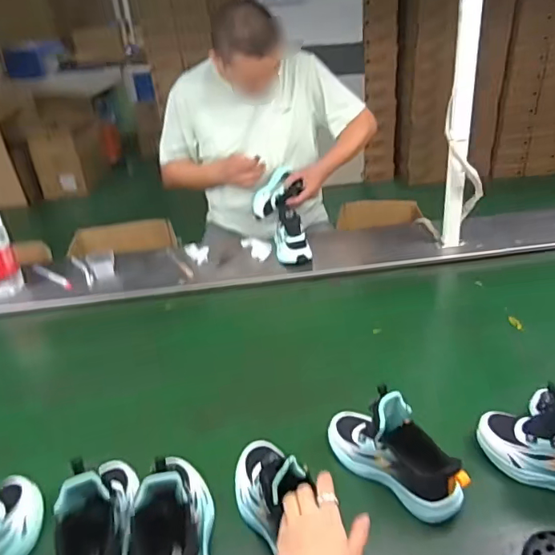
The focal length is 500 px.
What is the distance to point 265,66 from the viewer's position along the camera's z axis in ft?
4.211

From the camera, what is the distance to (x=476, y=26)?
102.7cm

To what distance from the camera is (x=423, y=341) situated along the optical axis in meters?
1.298

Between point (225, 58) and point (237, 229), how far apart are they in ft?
1.563

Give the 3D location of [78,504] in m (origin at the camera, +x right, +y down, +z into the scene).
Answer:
(-0.237, 0.275, 0.621)

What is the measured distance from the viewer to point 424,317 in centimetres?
129.5

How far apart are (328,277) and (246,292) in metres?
0.219

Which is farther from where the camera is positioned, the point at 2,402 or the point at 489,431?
the point at 2,402

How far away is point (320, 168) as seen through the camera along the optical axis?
4.694 ft

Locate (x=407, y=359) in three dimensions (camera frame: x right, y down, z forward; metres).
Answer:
(0.356, 0.222, 1.308)

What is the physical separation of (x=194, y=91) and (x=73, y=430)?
37.57 inches

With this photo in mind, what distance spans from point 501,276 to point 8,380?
1.111 metres

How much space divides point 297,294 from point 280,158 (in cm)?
43.3

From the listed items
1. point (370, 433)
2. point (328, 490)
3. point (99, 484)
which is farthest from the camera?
point (370, 433)

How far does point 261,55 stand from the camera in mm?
1226

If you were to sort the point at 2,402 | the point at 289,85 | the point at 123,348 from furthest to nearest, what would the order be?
1. the point at 289,85
2. the point at 123,348
3. the point at 2,402

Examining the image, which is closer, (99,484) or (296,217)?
(99,484)

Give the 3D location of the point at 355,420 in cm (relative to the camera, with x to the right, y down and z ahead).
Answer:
(12.1, 21.7, 74.0)

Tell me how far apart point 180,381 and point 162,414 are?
8.6 cm

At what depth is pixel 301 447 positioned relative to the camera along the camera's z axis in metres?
1.280

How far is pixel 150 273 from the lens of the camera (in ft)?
4.349

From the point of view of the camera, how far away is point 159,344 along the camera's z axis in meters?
1.218

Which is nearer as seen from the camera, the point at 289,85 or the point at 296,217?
the point at 296,217
